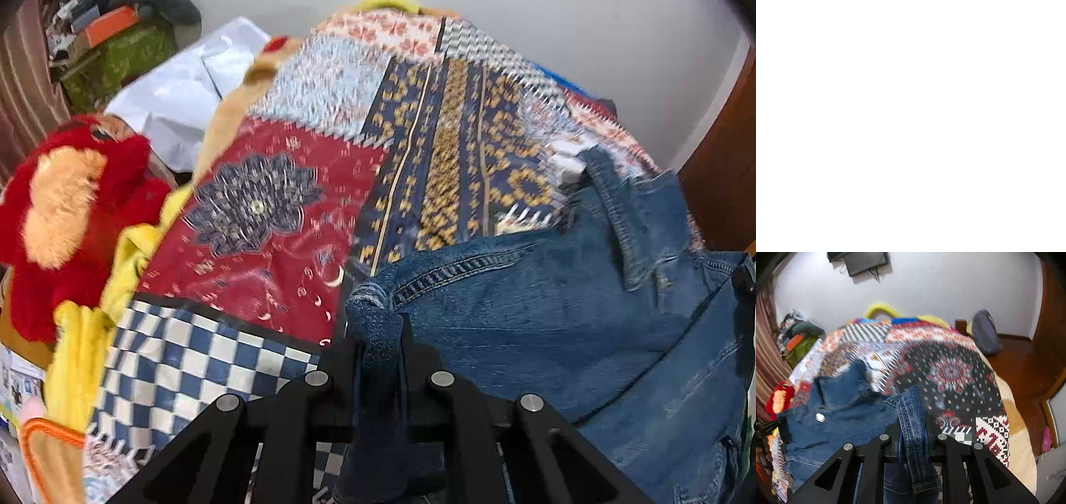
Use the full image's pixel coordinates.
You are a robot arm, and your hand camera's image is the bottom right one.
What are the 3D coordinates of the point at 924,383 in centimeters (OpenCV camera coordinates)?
(2.5, 0.2, 25.1)

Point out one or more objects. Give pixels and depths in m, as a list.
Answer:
- white wall [930,286]: 0.877 m

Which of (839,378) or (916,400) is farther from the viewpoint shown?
(839,378)

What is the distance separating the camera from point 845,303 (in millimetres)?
966

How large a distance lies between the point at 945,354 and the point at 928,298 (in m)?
1.037

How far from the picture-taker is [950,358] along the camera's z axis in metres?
0.285

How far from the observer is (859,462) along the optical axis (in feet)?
0.200

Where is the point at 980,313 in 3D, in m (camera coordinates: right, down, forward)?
(0.710, -0.731, 0.952)

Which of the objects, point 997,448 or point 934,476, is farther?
point 997,448

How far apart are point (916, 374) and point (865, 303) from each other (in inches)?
48.44

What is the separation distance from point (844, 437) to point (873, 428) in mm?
70

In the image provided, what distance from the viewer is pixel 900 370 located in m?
0.274

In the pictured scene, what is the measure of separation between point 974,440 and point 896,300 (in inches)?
50.83

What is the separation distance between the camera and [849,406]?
206 mm

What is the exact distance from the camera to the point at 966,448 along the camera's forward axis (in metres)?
0.066

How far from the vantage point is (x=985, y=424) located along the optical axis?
0.170 meters

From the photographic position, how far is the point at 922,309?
1.083 meters

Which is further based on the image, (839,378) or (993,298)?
(993,298)
